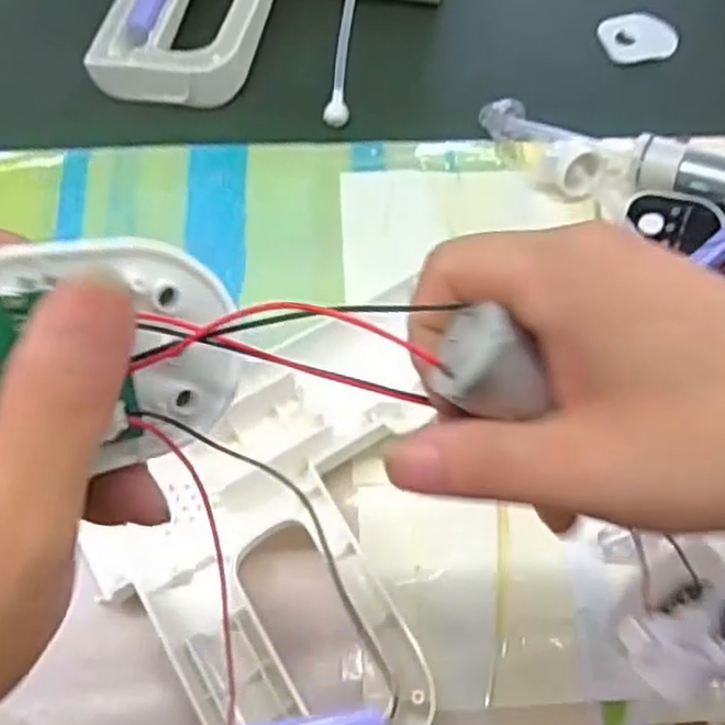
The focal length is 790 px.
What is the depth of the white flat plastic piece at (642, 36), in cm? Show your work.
Edge pixels: (600, 44), (677, 32)
Physical span ≈ 5.4 cm
Span in pixels = √((677 - 600)² + (44 - 32)²) = 78 px
Depth = focal length · physical span / span in pixels = 790 · 5.4 / 78 = 54.7 cm
